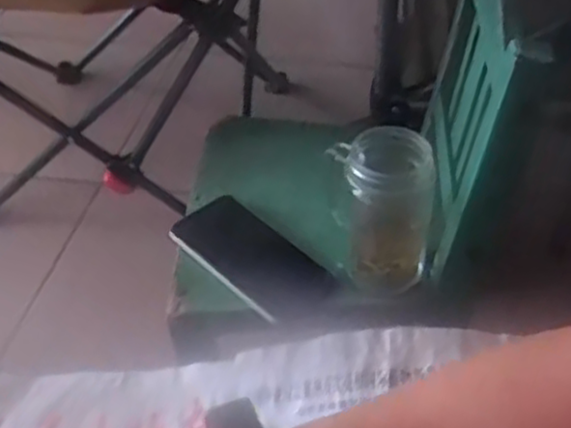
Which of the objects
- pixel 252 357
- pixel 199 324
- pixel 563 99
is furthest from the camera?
pixel 563 99

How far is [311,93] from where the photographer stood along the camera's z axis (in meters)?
1.404

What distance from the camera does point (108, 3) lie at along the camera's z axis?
2.944 feet

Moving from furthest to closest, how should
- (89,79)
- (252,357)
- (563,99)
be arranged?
(89,79)
(563,99)
(252,357)

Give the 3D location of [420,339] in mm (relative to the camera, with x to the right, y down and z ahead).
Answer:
(71, 66, 384)

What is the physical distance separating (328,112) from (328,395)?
1031mm

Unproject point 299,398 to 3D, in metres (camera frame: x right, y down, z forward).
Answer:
(0.008, 0.097, 0.396)

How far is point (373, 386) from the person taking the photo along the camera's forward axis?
1.240 feet

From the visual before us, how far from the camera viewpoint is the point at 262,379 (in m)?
0.414

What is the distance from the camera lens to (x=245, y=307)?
0.675 m

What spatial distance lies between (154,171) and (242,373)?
1.147 metres

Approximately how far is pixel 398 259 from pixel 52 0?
0.479m

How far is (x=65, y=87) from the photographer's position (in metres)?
1.376

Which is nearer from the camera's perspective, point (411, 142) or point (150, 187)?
point (411, 142)

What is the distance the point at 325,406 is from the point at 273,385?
0.119 feet

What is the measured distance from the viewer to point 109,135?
4.433ft

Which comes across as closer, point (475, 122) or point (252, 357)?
point (252, 357)

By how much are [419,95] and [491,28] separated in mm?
395

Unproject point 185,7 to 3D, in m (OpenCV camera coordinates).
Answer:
(-0.118, -0.250, 0.916)

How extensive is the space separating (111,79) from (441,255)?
37.16 inches

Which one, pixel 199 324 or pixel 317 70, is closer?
pixel 199 324

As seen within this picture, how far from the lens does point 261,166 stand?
2.629 feet

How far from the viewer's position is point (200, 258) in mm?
721
